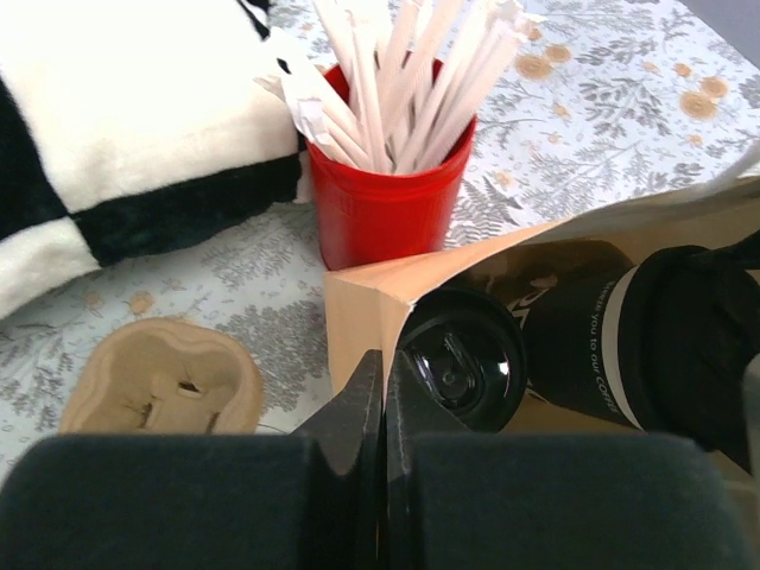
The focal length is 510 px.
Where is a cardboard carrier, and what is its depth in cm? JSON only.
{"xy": [165, 380], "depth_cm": 34.4}
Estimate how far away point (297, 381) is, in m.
0.384
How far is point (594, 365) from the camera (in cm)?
22.2
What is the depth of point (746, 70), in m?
0.578
